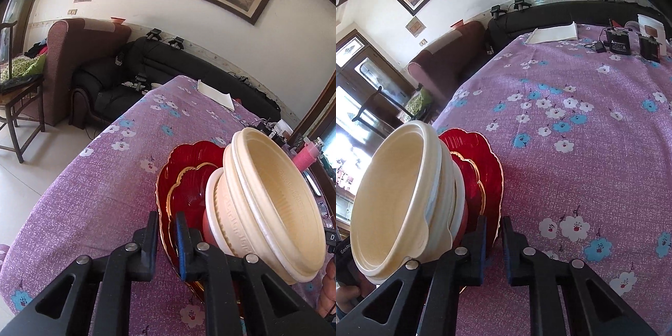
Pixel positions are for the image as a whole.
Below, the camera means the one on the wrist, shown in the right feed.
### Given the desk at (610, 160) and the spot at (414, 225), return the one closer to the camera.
The spot at (414, 225).

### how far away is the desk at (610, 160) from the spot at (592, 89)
4.9 inches or so.

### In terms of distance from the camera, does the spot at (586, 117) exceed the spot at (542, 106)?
no

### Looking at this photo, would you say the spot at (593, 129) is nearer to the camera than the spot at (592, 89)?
yes

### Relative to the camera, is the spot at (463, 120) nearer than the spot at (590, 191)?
no

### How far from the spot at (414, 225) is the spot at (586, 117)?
About 8.1 inches, straight-line.

